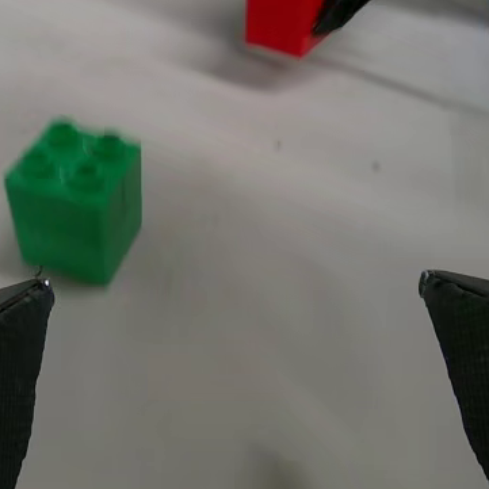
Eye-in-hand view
How wide do my fingers need to spread to hold the green cube near 73,202?
About 49 millimeters
What's the depth to the green cube near 73,202?
About 159 millimeters
